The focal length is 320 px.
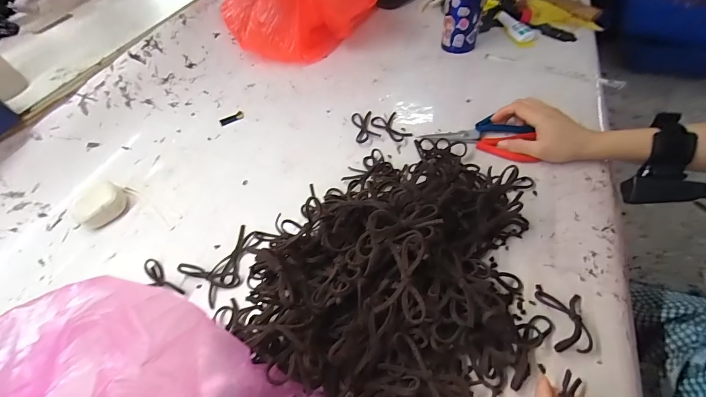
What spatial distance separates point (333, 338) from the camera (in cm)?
29.6

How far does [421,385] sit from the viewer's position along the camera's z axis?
262mm

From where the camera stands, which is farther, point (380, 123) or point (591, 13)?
point (591, 13)

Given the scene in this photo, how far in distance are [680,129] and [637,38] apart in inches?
51.69

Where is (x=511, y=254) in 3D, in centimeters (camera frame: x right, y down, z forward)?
(17.3, 6.1, 34.8)

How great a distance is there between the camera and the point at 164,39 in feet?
1.880

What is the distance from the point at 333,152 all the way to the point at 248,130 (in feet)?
0.507

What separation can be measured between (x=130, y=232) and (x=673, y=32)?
1.893m

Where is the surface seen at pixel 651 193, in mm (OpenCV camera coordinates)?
(355, -6, 378)

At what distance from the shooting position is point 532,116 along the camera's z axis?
408 mm

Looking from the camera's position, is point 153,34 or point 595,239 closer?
point 595,239

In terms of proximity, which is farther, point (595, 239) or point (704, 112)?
point (704, 112)

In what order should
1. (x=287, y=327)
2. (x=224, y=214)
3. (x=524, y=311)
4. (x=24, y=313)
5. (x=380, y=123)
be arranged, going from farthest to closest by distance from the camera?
(x=380, y=123), (x=224, y=214), (x=524, y=311), (x=287, y=327), (x=24, y=313)

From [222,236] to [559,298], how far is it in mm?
380

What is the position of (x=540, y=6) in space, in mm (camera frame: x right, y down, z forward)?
(370, -379, 622)

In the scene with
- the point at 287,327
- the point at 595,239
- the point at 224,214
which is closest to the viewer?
the point at 287,327

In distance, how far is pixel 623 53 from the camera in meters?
1.287

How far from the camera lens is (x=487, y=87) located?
1.752 feet

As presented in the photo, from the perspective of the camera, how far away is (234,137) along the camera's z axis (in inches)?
19.96

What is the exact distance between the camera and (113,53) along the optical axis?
0.519 m

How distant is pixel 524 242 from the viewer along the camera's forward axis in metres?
0.355

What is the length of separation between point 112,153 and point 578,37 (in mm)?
810

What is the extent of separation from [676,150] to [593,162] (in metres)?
0.075
